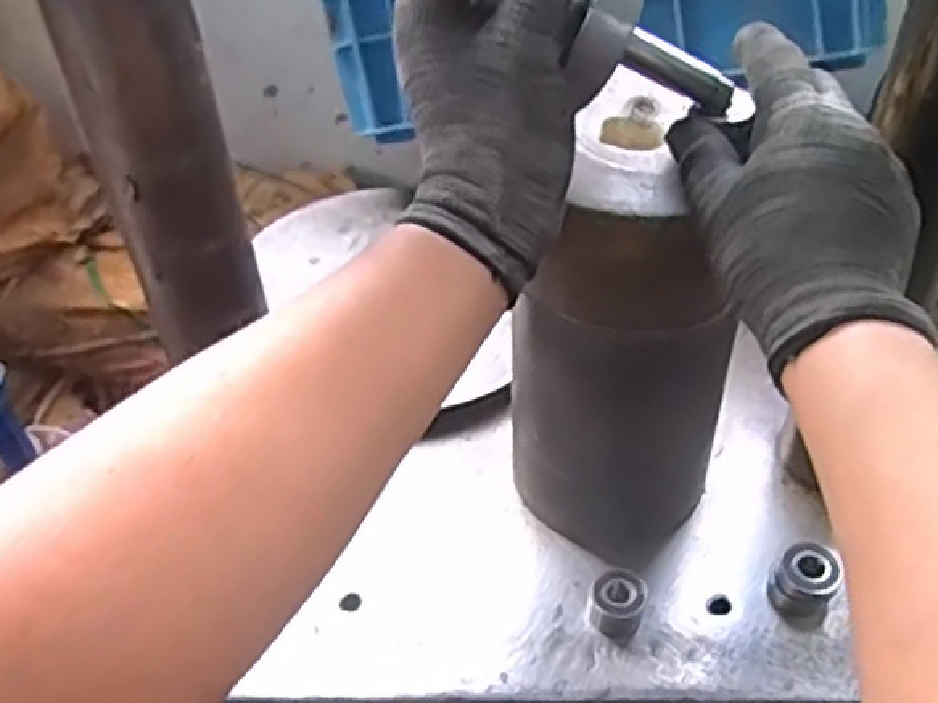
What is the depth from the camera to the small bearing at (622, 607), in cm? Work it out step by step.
Opposite edges: (619, 570), (619, 644)
Physical size parallel to the image plane: about 4.4 cm
Size in pixels = 644 - 570 = 74 px
Focal length: about 980 px
Distance = focal length * physical size / size in pixels = 980 * 4.4 / 74 = 58.3 cm
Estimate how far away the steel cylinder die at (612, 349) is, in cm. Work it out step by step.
Opposite edges: (672, 94), (583, 550)
Physical size parallel to the image plane: about 27.0 cm
Size in pixels = sqrt((672 - 583)^2 + (550 - 94)^2) = 465 px
Distance = focal length * physical size / size in pixels = 980 * 27.0 / 465 = 56.9 cm
